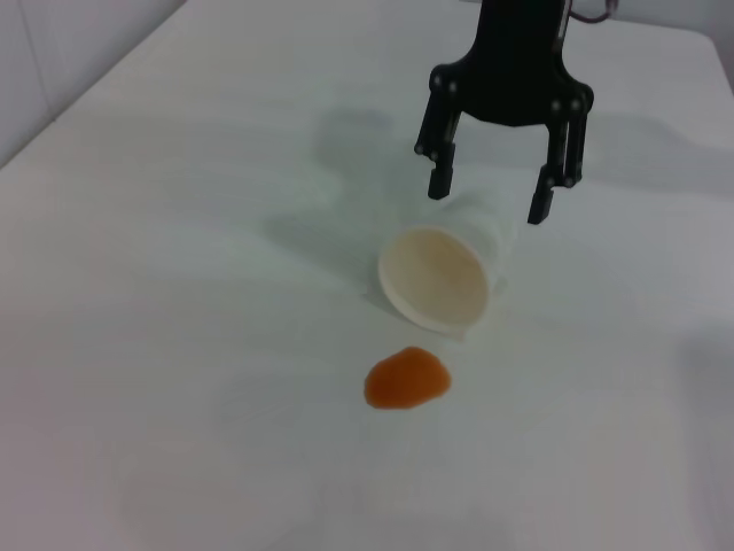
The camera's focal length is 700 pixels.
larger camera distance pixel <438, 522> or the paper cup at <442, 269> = paper cup at <442, 269>
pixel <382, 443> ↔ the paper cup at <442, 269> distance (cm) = 13.2
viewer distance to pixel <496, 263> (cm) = 46.2
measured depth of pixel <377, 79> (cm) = 69.5
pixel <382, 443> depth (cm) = 37.5
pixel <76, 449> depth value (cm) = 36.2
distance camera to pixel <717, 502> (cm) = 36.1
